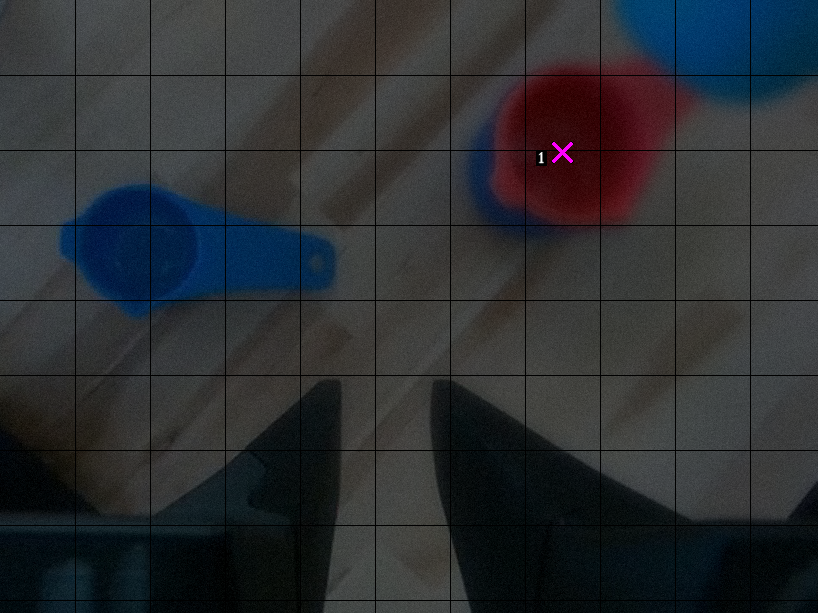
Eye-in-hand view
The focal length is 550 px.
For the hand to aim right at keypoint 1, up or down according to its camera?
up

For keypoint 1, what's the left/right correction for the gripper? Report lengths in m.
right 0.113 meters

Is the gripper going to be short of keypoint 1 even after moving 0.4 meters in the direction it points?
nope

